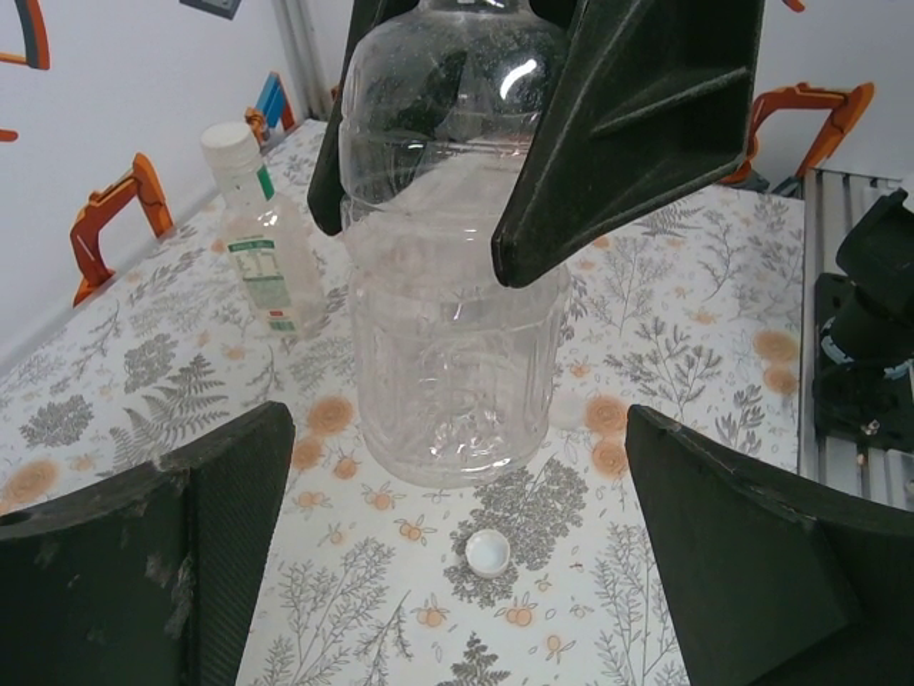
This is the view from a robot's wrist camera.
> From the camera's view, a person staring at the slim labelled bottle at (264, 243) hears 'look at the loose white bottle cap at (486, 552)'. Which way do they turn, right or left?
right
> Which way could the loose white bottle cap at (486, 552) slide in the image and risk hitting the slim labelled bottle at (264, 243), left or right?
left
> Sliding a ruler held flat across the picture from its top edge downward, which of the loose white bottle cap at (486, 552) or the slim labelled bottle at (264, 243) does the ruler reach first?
the slim labelled bottle
